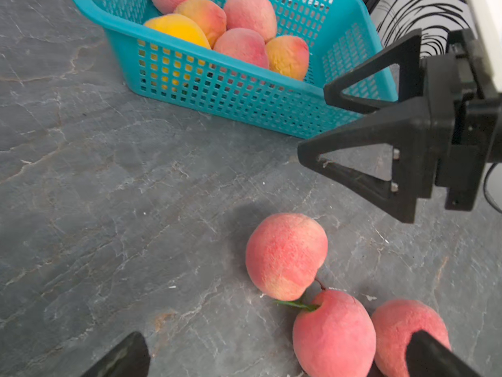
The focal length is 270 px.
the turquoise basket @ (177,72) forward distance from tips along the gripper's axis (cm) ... 24.0
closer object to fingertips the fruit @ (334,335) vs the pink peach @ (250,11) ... fruit
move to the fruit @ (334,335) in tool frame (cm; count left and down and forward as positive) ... [-4.7, +11.2, +8.5]
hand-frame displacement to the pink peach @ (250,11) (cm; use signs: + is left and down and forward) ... [+3.5, -12.2, +37.4]
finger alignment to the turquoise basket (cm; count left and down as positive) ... [+10.2, -6.1]
